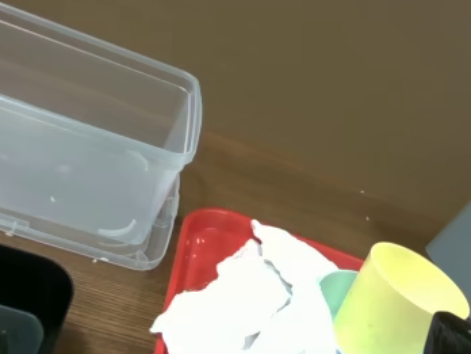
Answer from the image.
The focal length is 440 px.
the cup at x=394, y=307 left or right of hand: right
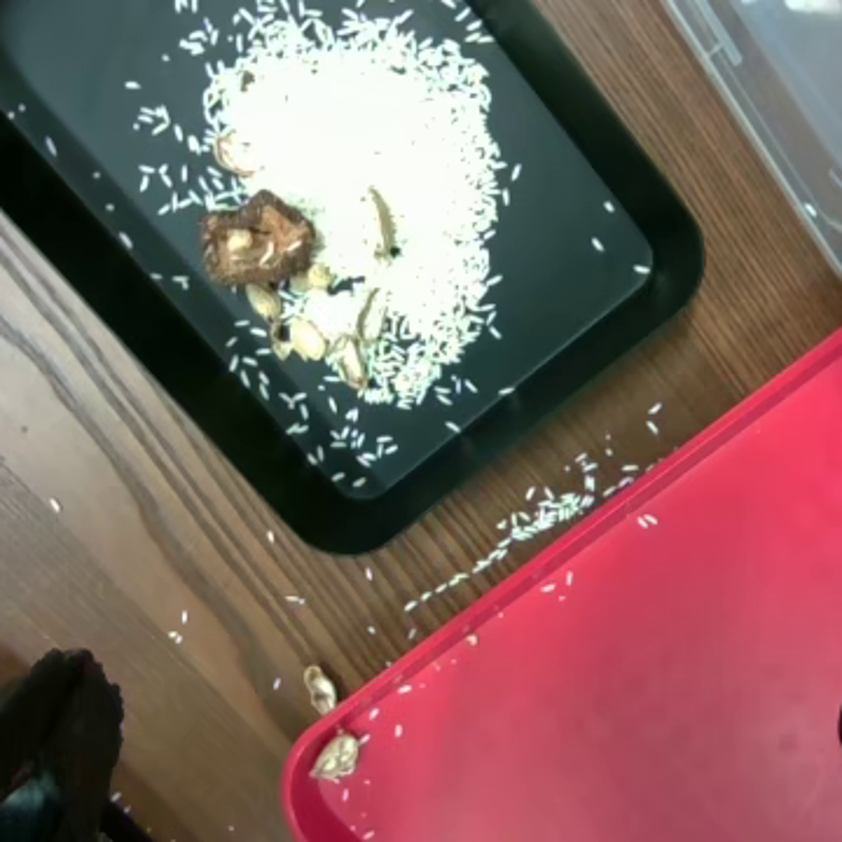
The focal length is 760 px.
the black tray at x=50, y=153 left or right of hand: left
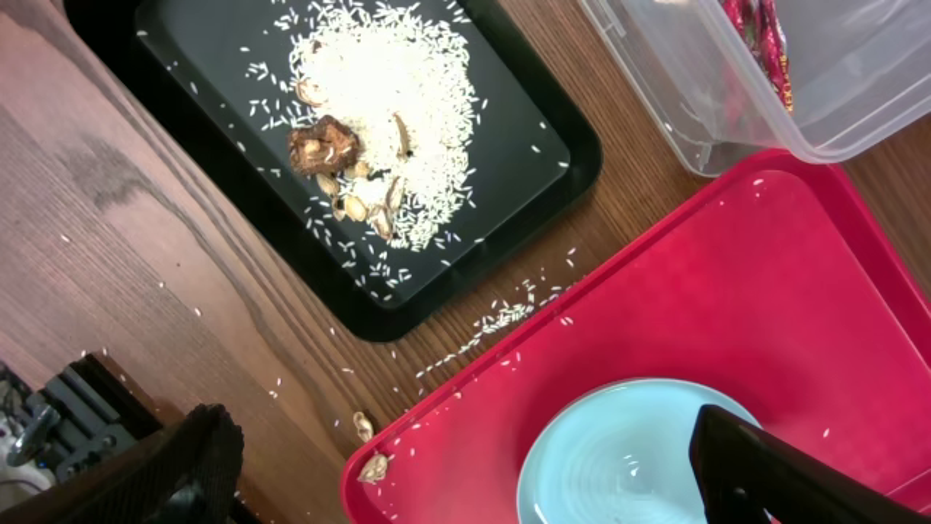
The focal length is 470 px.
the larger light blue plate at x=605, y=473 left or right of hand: right
